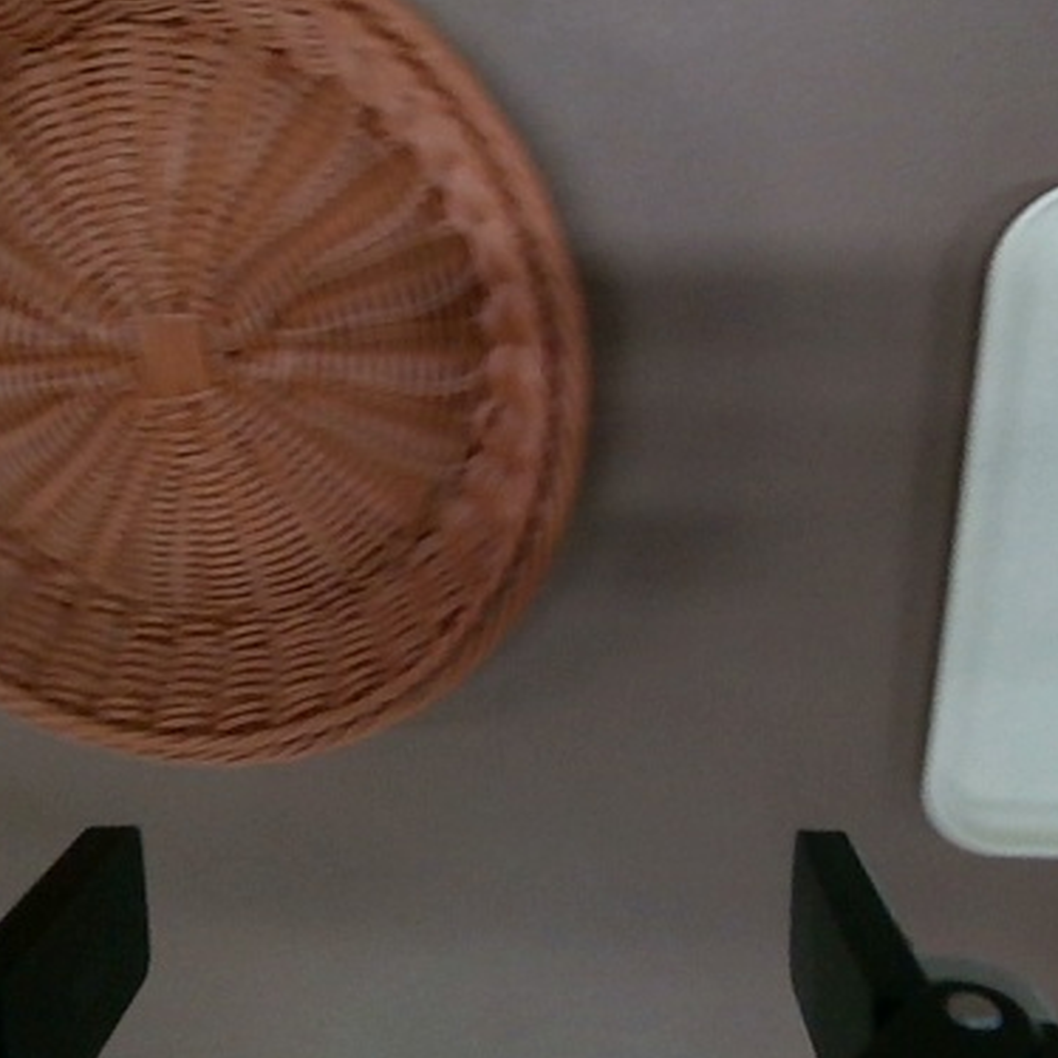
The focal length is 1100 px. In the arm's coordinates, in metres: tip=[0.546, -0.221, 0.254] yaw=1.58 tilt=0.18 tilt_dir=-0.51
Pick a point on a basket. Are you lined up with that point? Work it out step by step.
Basket: at (145, 304)
Going straight down, the gripper lands at: (573, 455)
Gap right in the image ~ -0.155 m
Gap up in the image ~ 0.041 m
Image right, in the arm's axes = (cos(yaw), sin(yaw)) = (cos(1.58), sin(1.58)) = (-0.009, 1.000)
Image up, in the arm's axes = (-sin(yaw), cos(yaw)) = (-1.000, -0.009)
Move = gap right * image right + gap up * image up = -0.155 * (-0.009, 1.000) + 0.041 * (-1.000, -0.009) = (-0.040, -0.155) m
Target = tip + move = (0.546, -0.221) + (-0.040, -0.155) = (0.506, -0.376) m
Length of the move = sqrt((-0.040)**2 + (-0.155)**2) = 0.160 m
Lined up (within 0.02 m)? 0.160 >= 0.02, so no
